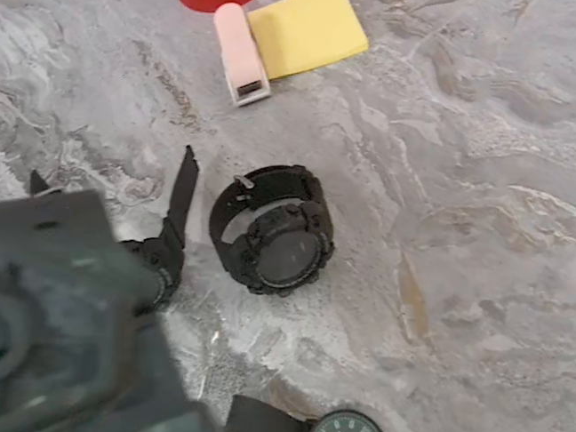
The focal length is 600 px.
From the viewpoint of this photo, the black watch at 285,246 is 330 millimetres away.
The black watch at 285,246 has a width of 66 millimetres.
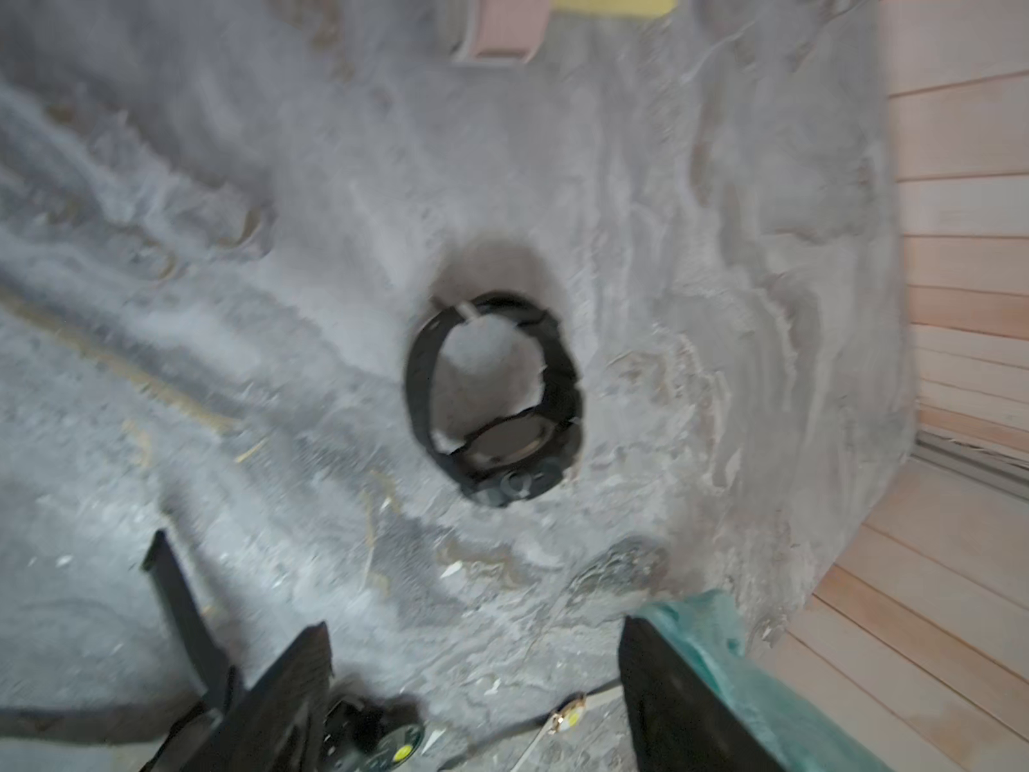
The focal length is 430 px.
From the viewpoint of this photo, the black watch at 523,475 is 161 millimetres away.
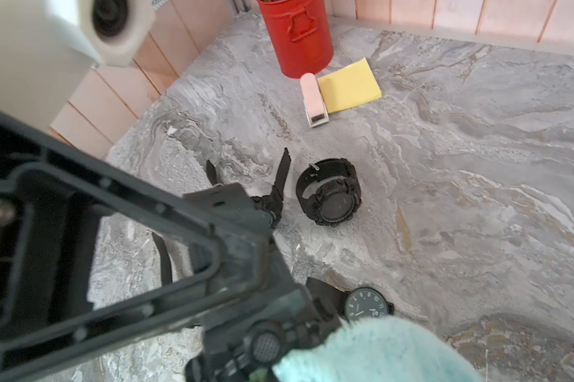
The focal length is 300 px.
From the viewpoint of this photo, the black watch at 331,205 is 317 millimetres away.
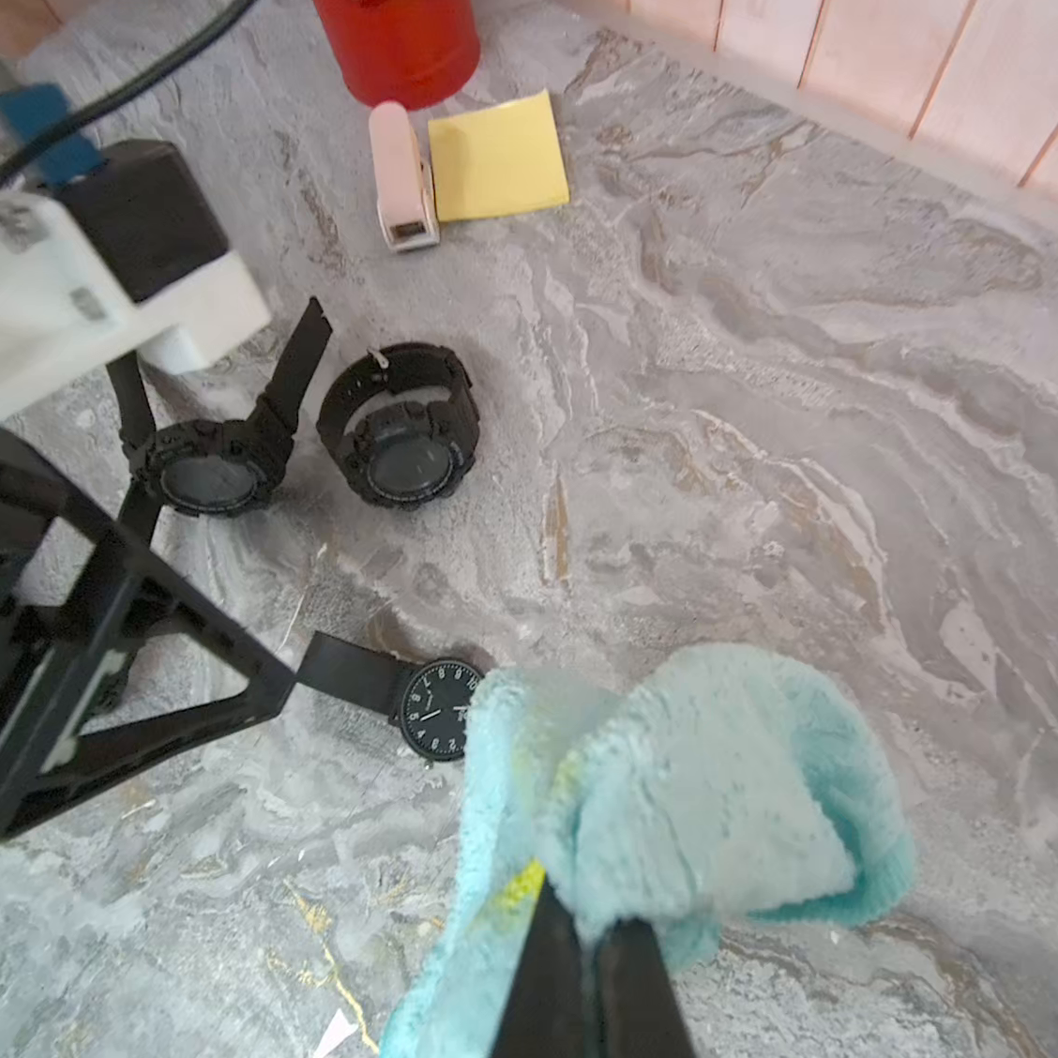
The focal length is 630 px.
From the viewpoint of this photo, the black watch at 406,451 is 278 millimetres away.
